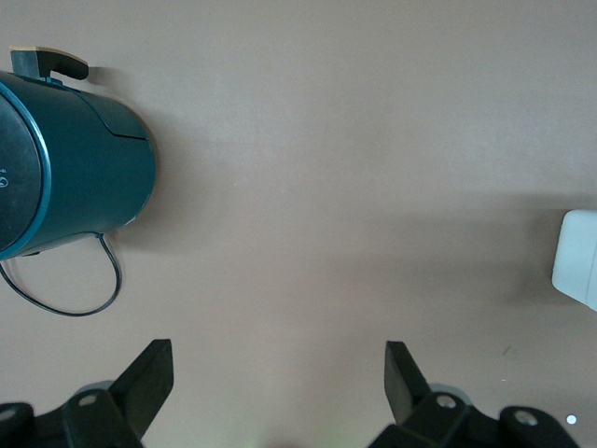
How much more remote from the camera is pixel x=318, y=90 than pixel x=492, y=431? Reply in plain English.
The gap is 49.2 centimetres.
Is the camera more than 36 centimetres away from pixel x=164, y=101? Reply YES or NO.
YES
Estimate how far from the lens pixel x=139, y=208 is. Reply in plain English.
Roughly 60.7 centimetres from the viewpoint.
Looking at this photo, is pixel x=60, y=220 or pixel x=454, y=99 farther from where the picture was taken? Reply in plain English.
Pixel x=454, y=99.
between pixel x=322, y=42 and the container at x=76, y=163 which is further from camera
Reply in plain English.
Pixel x=322, y=42 is the more distant one.
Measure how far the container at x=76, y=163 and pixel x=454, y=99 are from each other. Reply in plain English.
Best guess: 55.3 centimetres.
